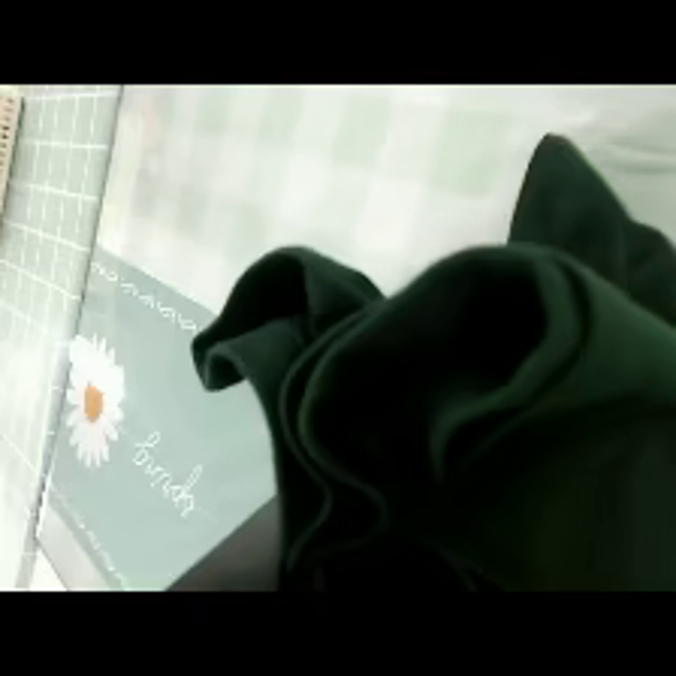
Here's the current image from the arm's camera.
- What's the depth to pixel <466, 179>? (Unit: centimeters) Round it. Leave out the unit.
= 32
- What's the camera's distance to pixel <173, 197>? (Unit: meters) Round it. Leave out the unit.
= 0.53
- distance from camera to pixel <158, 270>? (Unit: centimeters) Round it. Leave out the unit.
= 55
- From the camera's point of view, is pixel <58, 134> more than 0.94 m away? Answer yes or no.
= No.
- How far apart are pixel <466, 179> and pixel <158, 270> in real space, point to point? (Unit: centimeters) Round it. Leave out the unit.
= 30
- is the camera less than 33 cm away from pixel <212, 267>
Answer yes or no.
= No.
